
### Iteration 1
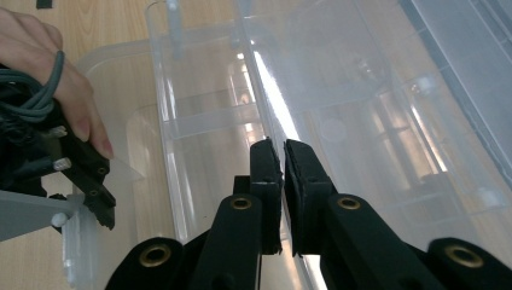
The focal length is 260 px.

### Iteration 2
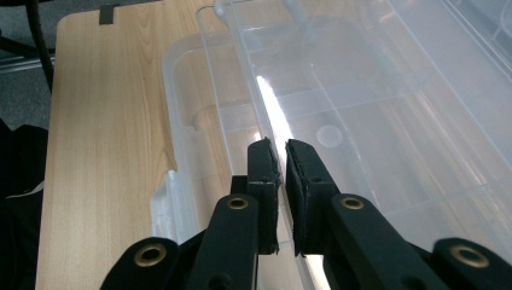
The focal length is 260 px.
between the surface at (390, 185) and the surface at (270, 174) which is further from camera The surface at (390, 185)
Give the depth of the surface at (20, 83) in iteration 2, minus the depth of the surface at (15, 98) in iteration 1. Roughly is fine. 106 cm
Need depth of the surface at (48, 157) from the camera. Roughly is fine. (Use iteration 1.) 13 cm
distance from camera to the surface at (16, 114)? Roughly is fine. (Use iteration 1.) 12 cm
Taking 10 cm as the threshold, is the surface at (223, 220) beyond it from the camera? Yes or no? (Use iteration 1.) No
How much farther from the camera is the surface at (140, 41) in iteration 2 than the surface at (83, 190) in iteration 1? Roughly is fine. 21 cm
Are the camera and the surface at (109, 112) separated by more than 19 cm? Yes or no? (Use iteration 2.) Yes
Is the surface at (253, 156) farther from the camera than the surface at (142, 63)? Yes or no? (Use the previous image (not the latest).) No
